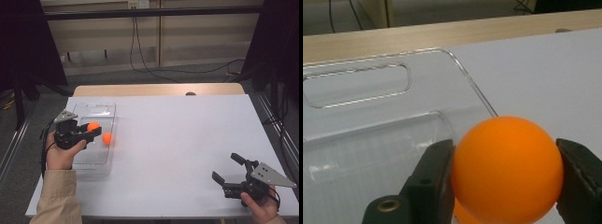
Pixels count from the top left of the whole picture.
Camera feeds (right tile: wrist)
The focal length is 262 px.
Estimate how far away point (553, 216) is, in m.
0.229
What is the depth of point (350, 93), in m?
0.282
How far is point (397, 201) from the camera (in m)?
0.069
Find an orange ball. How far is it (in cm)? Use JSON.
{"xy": [507, 172], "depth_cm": 7.0}
